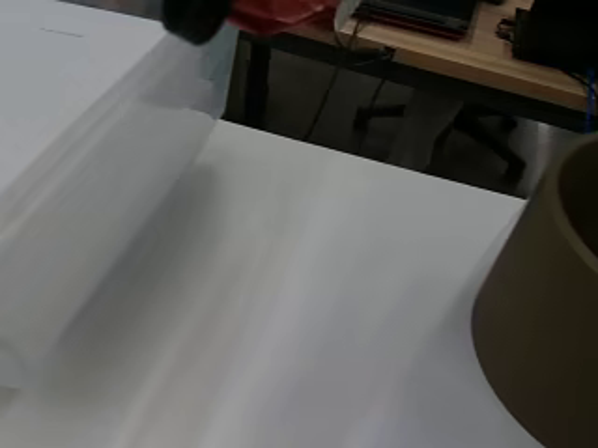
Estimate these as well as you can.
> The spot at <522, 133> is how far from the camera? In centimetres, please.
Approximately 219.8 cm.
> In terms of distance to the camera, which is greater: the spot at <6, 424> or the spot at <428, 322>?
That would be the spot at <428, 322>.
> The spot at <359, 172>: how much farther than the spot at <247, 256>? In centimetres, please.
9.7 cm.
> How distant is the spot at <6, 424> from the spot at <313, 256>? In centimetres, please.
Around 24.4 cm, point to point.
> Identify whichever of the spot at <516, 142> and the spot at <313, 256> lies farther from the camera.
The spot at <516, 142> sits farther back.
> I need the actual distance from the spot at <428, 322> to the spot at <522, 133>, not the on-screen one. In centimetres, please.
Best guess: 196.4 cm.
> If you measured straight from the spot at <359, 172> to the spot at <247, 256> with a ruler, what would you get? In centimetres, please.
It comes to 16.0 cm.
